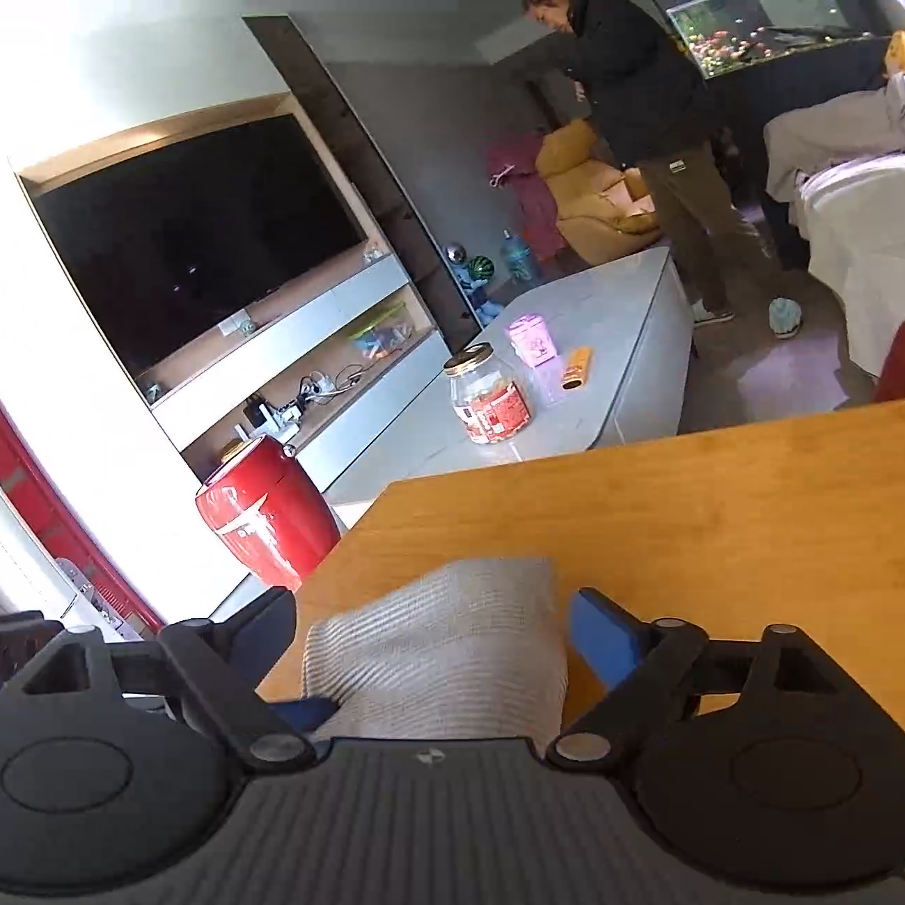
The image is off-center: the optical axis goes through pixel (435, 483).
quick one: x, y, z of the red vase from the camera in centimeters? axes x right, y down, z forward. [-35.6, 6.7, 104.1]
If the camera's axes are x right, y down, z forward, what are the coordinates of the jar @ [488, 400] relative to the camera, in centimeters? [9.0, -11.2, 80.5]
